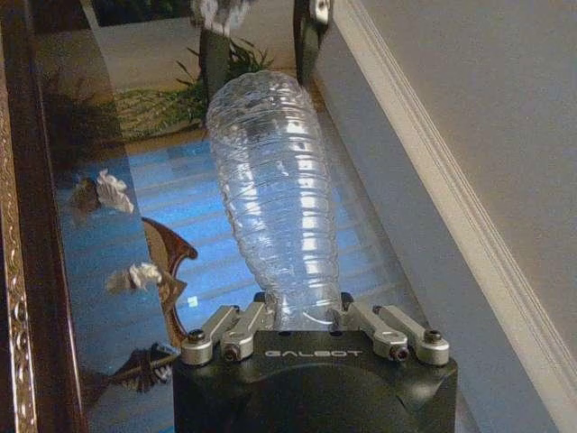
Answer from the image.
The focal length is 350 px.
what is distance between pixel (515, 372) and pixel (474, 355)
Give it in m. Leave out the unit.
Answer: 0.293
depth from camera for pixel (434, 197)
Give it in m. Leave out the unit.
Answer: 2.071
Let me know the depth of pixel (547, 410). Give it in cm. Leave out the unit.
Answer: 166.3
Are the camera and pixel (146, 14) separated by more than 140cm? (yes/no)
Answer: yes
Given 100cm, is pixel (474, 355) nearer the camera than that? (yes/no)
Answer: no
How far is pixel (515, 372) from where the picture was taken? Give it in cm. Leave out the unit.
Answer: 178.9
